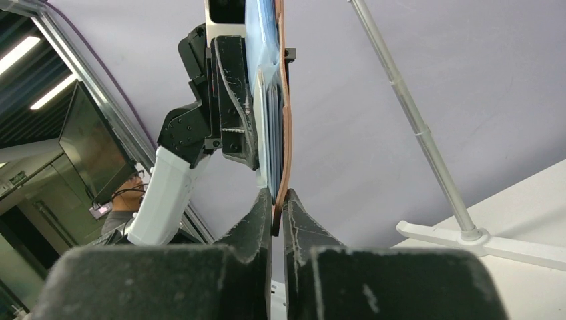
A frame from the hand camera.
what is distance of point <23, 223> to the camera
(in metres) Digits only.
4.233

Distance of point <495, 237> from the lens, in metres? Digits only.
0.518

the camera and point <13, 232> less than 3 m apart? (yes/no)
No.

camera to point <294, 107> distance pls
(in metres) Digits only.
0.674

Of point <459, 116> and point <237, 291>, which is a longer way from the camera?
point <459, 116>

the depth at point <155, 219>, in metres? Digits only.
0.408

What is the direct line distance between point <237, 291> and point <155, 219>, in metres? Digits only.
0.412

